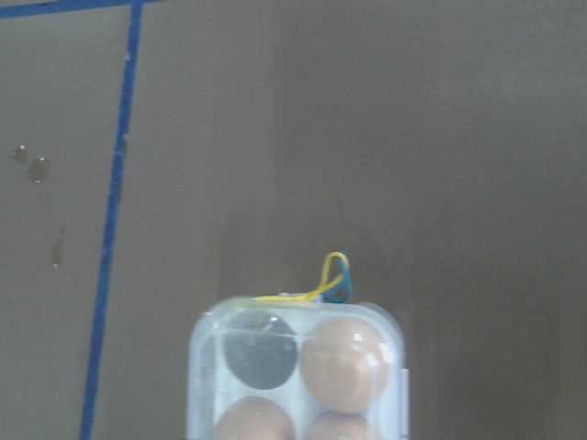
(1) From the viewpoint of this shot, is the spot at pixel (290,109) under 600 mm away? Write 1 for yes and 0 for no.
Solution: 1
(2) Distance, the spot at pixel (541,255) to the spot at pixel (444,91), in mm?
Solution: 103 mm
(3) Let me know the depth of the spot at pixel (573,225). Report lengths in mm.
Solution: 215 mm
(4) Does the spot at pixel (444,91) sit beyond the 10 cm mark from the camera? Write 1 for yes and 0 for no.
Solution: 1
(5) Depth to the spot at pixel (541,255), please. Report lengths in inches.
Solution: 8.6 in
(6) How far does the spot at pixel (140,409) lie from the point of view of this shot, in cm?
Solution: 28.8 cm
